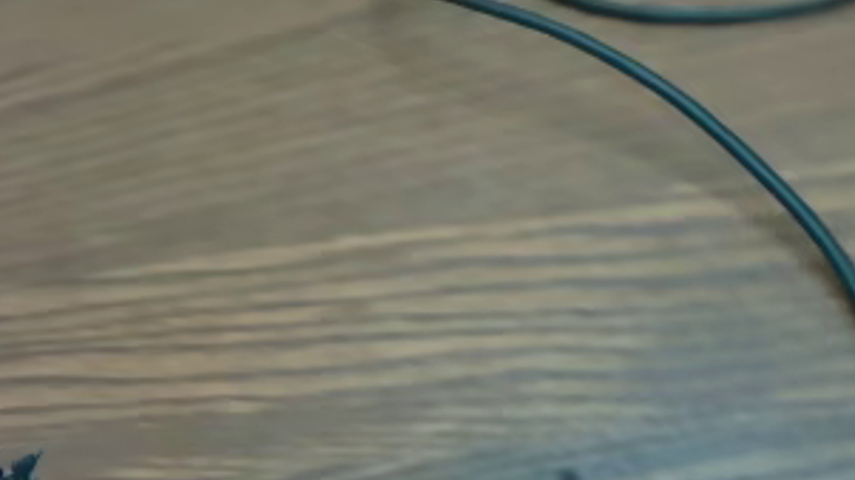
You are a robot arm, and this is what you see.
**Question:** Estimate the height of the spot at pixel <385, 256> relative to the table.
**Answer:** Its height is 0.000 m.

